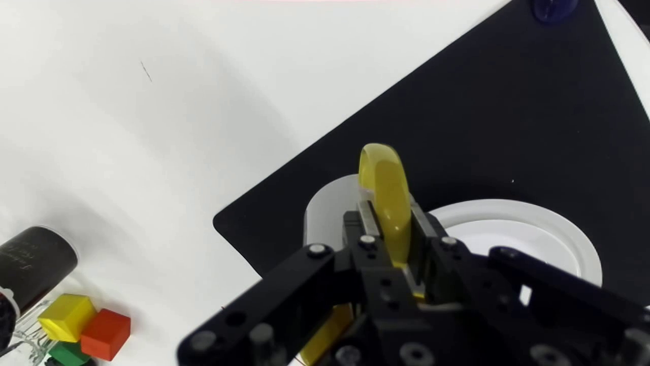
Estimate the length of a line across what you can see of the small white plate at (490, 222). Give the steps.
Actual span ~ 16.5 cm
Edge pixels: (432, 210), (597, 253)
Span in the image = sqrt((597 - 432)**2 + (253 - 210)**2) = 171 px
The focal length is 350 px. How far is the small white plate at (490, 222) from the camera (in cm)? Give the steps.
Depth = focal length * actual span / span in the image = 350 * 16.5 / 171 = 33.8 cm
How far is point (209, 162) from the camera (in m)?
0.40
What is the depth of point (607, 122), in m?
0.30
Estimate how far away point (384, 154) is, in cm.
17.2
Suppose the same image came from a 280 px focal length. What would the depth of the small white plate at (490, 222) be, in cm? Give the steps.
Depth = focal length * actual span / span in the image = 280 * 16.5 / 171 = 27.0 cm
